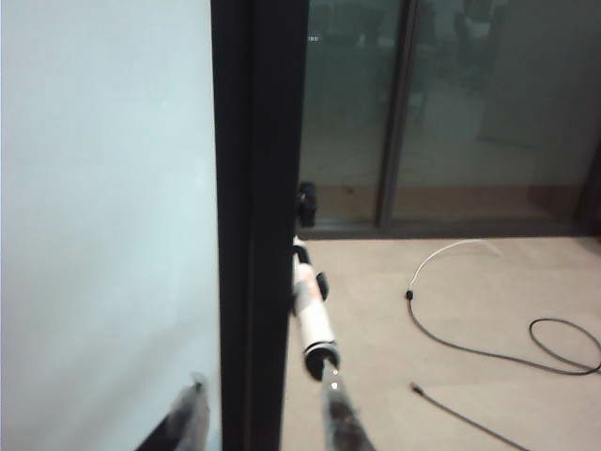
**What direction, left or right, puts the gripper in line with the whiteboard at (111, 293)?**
Left.

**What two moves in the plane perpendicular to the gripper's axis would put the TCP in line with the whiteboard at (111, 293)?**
91 millimeters to the left, 60 millimeters down.

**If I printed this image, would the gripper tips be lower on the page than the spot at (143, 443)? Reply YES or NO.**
NO.

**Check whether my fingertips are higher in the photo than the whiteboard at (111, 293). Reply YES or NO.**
NO.

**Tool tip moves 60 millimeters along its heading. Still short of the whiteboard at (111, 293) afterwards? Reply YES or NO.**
YES.

